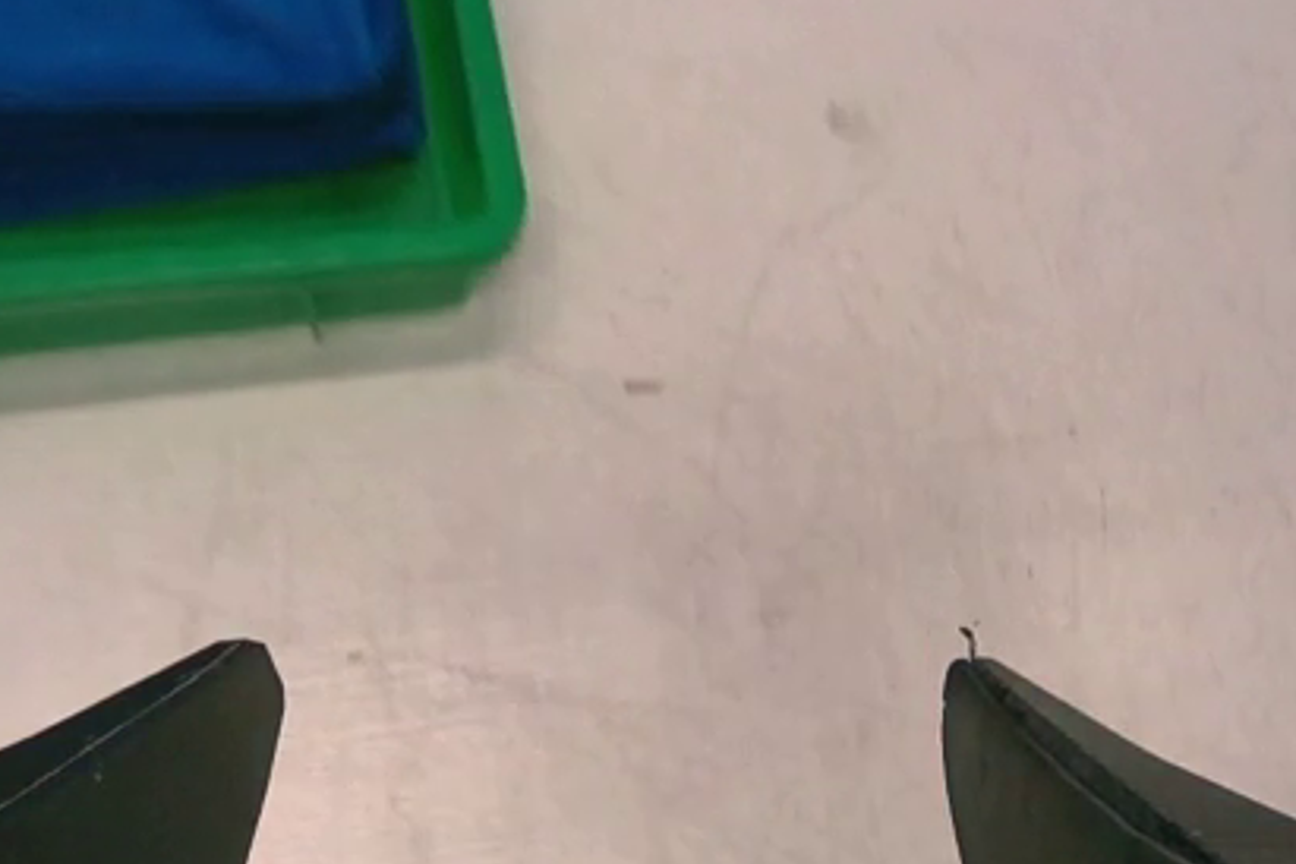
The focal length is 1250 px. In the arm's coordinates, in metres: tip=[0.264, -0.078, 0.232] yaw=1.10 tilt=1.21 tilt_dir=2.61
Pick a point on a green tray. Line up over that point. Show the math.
Green tray: at (395, 238)
Spot straight below the gripper: (518, 836)
Gap right in the image ≈ -0.042 m
Gap up in the image ≈ 0.150 m
Image right, in the arm's axes = (cos(yaw), sin(yaw)) = (cos(1.10), sin(1.10)) = (0.454, 0.891)
Image up, in the arm's axes = (-sin(yaw), cos(yaw)) = (-0.891, 0.454)
Move = gap right * image right + gap up * image up = -0.042 * (0.454, 0.891) + 0.150 * (-0.891, 0.454) = (-0.153, 0.031) m
Goal = tip + move = (0.264, -0.078) + (-0.153, 0.031) = (0.111, -0.047) m
Length of the move = sqrt((-0.153)^2 + 0.031^2) = 0.156 m
Lined up to begin with (within 0.02 m)? 0.156 >= 0.02, so no
